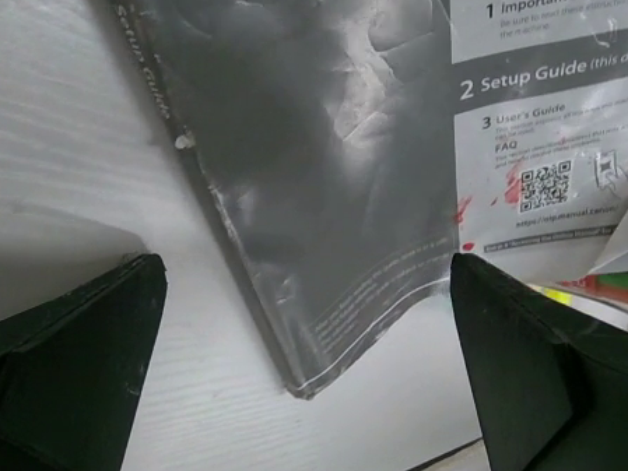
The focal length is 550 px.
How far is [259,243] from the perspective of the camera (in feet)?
0.56

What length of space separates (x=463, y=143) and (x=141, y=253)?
0.11 m

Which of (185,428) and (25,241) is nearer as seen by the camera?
(25,241)

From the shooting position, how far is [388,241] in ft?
0.67

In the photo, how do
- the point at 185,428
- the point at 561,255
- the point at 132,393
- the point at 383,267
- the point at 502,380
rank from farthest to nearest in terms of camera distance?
the point at 561,255 → the point at 383,267 → the point at 185,428 → the point at 132,393 → the point at 502,380

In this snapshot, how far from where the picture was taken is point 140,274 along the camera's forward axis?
0.13 m

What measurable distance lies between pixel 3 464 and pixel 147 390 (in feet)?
0.28

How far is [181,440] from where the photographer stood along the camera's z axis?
182 millimetres

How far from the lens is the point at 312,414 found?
9.21 inches

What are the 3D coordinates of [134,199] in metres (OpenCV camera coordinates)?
(-0.046, -0.009, 0.141)

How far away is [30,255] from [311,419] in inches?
5.73

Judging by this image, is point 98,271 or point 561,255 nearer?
point 98,271

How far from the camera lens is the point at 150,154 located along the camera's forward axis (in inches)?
5.49

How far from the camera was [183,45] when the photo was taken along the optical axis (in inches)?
5.08

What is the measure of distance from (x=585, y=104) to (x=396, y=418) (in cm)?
18.7

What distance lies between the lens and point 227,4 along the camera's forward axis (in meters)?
0.13

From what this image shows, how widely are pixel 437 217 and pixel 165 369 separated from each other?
0.11m

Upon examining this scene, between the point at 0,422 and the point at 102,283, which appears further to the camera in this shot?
the point at 102,283

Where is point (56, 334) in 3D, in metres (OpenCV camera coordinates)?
(-0.044, 0.017, 0.094)

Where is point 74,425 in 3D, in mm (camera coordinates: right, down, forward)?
(-43, 34, 101)

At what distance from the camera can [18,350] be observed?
3.36 inches

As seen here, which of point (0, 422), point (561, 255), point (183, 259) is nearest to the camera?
point (0, 422)

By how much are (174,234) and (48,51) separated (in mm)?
57
